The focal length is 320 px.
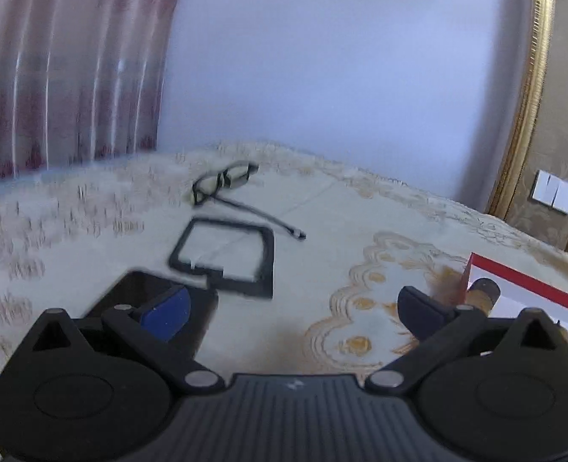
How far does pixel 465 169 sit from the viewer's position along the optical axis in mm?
857

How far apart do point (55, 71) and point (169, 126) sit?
54.2cm

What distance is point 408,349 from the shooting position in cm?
21.6

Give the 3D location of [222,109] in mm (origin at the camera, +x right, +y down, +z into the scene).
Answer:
(-220, -423, 1042)

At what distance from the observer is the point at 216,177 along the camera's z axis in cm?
43.9

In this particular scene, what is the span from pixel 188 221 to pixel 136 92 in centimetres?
96.6

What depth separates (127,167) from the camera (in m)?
0.45

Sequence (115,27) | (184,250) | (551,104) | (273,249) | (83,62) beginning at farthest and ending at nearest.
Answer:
(115,27), (83,62), (551,104), (273,249), (184,250)

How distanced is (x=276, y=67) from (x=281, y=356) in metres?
0.96

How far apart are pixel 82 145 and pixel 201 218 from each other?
0.84 m

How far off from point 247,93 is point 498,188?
33.54 inches

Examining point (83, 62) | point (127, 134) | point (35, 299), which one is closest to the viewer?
point (35, 299)

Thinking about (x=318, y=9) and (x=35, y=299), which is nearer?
(x=35, y=299)

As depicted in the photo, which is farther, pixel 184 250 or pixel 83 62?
pixel 83 62

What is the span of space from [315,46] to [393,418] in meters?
1.03

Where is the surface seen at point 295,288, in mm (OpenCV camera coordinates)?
(9, 49, 269)

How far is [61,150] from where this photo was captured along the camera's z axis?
0.77m

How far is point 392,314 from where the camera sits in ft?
0.83

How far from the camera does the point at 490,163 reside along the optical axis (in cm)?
81.2

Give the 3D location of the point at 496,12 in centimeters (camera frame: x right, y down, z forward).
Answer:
(65.8, -66.5, 63.1)

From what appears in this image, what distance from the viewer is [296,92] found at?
944 millimetres

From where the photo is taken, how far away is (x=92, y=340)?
3.26 inches

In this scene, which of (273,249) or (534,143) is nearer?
(273,249)
